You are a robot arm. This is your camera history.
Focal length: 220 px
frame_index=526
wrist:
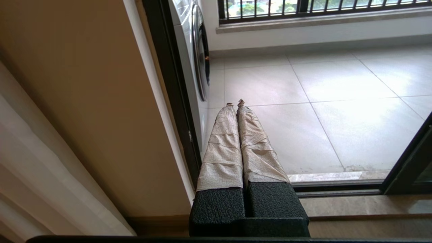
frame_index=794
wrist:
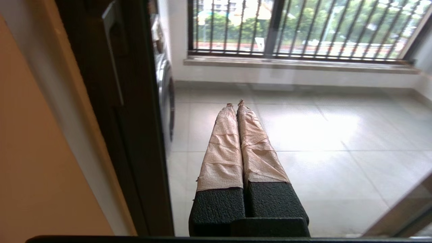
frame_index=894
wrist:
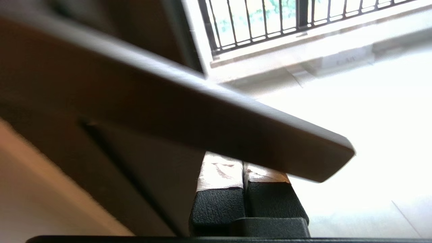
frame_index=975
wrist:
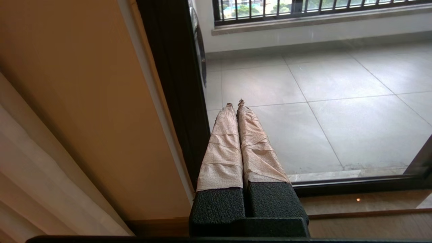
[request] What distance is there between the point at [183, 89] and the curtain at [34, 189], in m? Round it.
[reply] Around 0.40m
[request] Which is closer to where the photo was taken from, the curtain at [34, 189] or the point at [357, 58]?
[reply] The curtain at [34, 189]
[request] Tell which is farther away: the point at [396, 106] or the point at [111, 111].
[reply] The point at [396, 106]
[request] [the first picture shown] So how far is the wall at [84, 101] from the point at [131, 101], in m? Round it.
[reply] Around 0.10m
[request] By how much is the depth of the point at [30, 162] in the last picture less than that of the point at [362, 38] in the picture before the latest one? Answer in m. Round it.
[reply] 1.35m
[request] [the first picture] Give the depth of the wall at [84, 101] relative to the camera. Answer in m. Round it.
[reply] Around 0.50m
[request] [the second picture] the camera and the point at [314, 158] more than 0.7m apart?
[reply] Yes
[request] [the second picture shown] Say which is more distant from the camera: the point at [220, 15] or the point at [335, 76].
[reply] The point at [335, 76]
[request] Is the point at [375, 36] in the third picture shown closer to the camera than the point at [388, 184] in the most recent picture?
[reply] No
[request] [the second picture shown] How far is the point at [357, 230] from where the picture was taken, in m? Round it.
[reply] Around 1.20m
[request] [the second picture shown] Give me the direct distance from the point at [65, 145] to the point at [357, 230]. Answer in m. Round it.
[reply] Around 1.45m
